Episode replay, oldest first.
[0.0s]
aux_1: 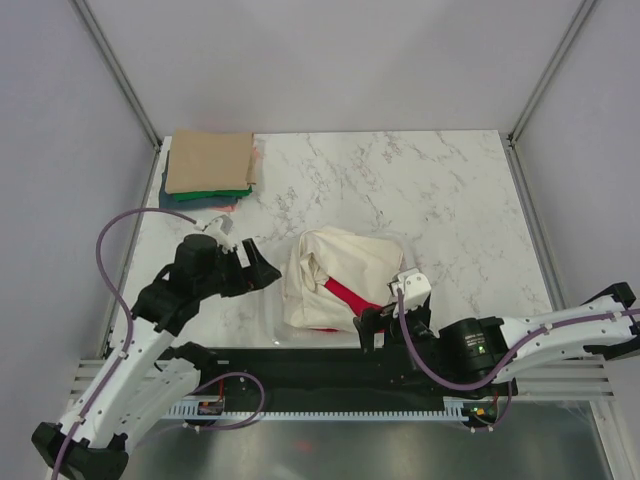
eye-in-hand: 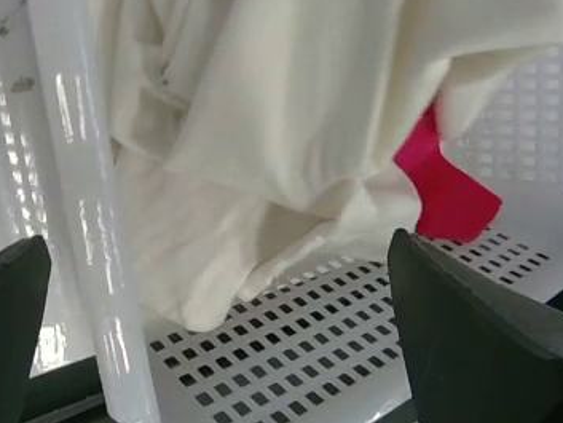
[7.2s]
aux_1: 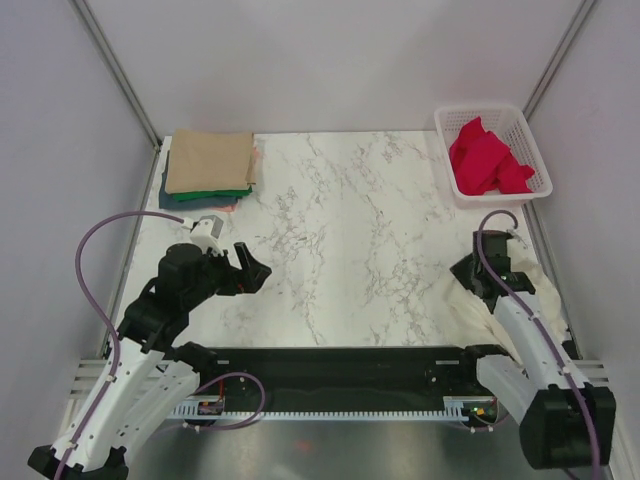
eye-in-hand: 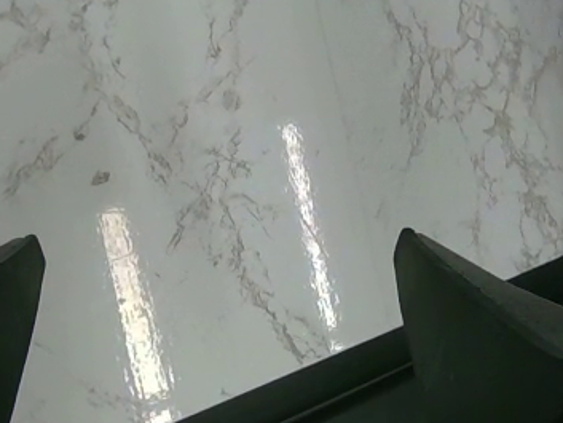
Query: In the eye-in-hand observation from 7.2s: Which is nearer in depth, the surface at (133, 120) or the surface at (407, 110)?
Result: The surface at (133, 120)
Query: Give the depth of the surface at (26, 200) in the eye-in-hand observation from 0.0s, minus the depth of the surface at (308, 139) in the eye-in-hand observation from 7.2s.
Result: -0.122 m
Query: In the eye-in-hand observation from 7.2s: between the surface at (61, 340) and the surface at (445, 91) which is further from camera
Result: The surface at (445, 91)
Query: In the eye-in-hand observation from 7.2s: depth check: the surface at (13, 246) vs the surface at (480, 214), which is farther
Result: The surface at (480, 214)
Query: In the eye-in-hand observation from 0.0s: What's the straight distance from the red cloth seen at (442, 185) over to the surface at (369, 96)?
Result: 0.219 m
